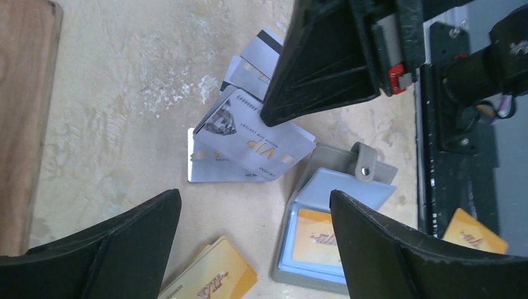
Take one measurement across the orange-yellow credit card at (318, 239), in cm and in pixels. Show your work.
Real size ≈ 5.4 cm
Edge pixels: (316, 263), (322, 213)
Size in pixels = √((322 − 316)² + (263 − 213)²) = 50 px
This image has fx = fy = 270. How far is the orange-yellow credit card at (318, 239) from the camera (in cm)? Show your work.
Distance from the camera = focal length × real size ÷ size in pixels = 270 × 5.4 ÷ 50 = 29.2 cm
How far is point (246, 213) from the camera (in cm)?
28.2
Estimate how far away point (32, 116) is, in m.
0.231
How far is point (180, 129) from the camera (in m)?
0.278
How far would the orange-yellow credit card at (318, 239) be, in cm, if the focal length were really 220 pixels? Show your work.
Distance from the camera = focal length × real size ÷ size in pixels = 220 × 5.4 ÷ 50 = 23.8 cm
